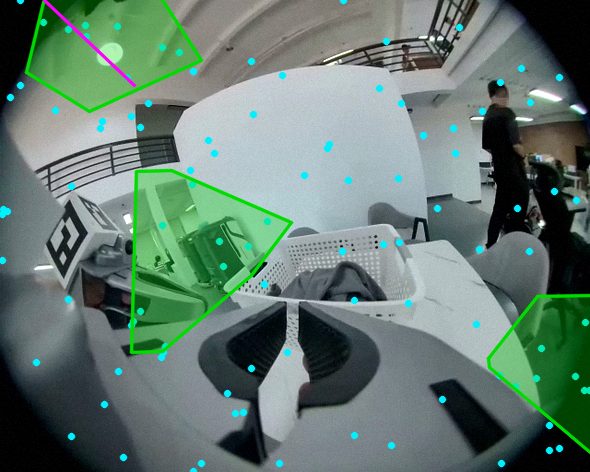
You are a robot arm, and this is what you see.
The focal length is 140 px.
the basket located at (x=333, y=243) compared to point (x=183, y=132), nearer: The basket located at (x=333, y=243)
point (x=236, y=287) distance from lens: 0.31 m
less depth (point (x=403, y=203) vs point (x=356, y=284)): Point (x=356, y=284)
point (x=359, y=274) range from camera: 0.28 m
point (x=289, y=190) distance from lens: 1.61 m
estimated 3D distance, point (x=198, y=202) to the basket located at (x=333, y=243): 3.22 m
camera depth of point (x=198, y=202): 2.63 m
